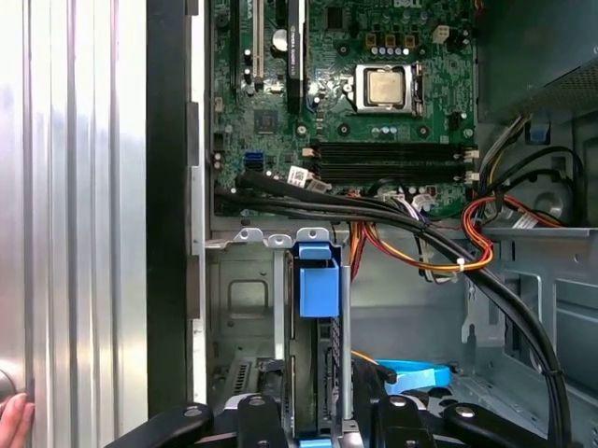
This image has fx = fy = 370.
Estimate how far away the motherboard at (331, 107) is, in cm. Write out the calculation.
Physical size ~ 24.3 cm
Opposite edges: (213, 107), (474, 107)
Size in pixels = 474 - 213 = 261 px
Depth = focal length * physical size / size in pixels = 370 * 24.3 / 261 = 34.4 cm
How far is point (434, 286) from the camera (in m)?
0.361
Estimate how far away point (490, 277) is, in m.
0.259
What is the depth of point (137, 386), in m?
0.342
